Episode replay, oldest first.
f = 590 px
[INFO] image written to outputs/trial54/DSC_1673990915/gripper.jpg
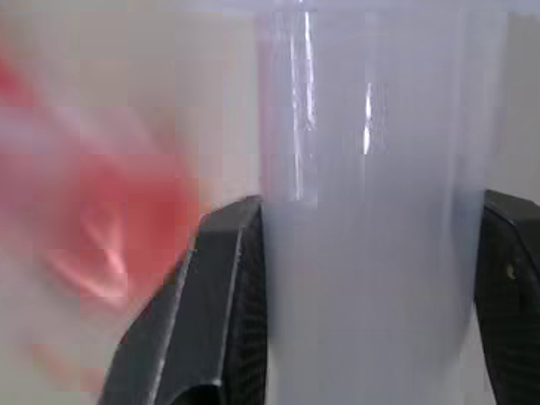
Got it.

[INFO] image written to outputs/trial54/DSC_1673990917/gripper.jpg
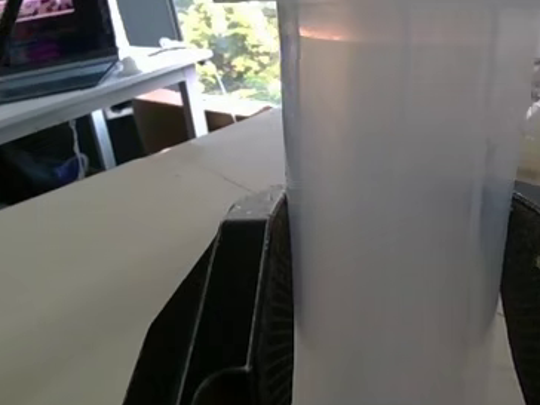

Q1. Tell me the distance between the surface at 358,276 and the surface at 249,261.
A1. Roughly 1.8 cm.

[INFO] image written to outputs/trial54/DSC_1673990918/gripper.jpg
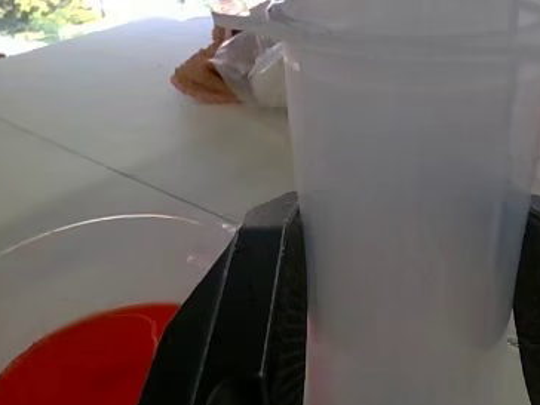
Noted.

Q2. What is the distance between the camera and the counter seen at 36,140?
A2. The counter seen at 36,140 sits about 51.5 cm away.

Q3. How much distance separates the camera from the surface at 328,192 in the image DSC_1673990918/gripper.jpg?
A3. Its depth is about 8.1 cm.

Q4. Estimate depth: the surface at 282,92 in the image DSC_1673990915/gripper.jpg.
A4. Maybe 8.2 cm.

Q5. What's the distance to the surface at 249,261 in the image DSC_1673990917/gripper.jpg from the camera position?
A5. I'd estimate 7.4 cm.

